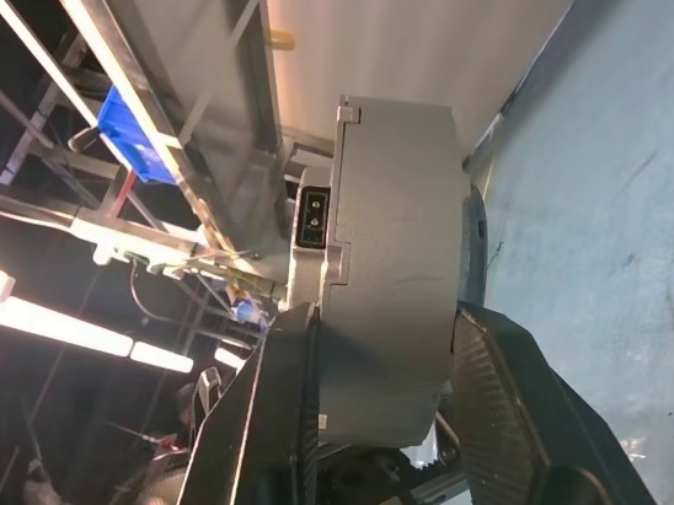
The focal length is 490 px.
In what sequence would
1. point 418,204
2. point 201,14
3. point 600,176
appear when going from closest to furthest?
point 418,204 → point 600,176 → point 201,14

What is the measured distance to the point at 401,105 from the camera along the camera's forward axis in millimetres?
111

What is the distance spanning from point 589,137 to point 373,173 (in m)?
0.396

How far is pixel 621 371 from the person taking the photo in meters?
0.265

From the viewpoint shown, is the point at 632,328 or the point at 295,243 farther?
the point at 632,328

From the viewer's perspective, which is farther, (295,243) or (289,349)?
(295,243)

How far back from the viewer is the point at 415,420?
0.105m

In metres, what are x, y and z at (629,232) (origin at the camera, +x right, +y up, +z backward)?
(0.185, 0.012, -0.309)

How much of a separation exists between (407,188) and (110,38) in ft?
1.328

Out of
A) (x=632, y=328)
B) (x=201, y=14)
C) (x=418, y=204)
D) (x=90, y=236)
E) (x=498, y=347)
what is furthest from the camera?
(x=90, y=236)

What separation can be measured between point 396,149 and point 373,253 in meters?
0.025

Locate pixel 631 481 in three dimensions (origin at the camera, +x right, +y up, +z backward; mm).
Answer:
(36, -28, -60)

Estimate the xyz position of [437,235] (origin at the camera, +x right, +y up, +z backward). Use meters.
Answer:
(0.019, 0.003, -0.095)

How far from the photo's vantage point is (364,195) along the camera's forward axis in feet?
0.319

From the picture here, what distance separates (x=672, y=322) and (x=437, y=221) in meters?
0.210

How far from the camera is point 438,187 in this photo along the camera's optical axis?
0.323ft

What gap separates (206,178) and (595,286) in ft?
1.846

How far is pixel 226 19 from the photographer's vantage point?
619 mm

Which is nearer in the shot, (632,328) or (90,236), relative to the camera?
(632,328)

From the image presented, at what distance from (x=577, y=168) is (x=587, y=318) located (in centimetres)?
16.6

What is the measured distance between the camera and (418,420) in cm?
10.5

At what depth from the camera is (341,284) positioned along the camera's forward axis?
0.093 m

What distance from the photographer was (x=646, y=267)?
27.8 cm
